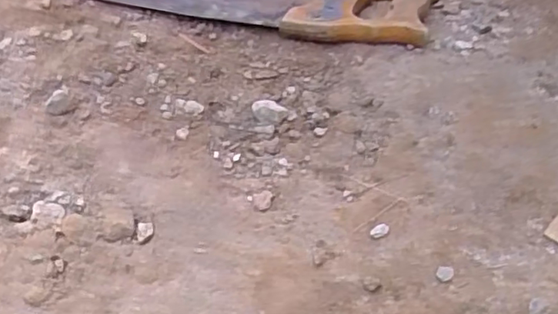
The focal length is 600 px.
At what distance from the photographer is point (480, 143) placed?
596 millimetres

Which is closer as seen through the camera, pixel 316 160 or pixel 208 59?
pixel 316 160

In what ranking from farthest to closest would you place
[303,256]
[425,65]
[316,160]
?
1. [425,65]
2. [316,160]
3. [303,256]

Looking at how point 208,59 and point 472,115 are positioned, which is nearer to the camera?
point 472,115

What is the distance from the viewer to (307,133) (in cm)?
61.1

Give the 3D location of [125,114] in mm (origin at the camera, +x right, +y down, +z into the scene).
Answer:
(-162, -45, 634)

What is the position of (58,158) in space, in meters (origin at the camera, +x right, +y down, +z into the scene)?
(-0.218, 0.002, 0.595)

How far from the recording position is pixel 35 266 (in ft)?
1.681

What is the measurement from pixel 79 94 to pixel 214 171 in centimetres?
18.4

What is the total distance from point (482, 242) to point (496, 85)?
0.197 m

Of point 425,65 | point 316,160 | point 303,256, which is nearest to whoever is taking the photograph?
point 303,256

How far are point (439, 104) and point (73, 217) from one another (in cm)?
38.2

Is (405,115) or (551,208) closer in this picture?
(551,208)

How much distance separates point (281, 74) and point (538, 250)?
0.324 metres

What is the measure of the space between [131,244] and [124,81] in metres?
0.216

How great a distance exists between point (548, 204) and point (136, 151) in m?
0.401

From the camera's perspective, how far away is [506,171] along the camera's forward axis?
0.580 metres

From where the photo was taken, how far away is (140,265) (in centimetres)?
51.5

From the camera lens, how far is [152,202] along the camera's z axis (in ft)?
1.809

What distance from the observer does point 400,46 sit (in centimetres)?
68.2

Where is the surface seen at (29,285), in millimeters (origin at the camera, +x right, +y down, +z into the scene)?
(-208, 107, 501)

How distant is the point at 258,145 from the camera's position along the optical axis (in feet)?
1.976

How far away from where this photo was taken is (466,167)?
58.2 centimetres
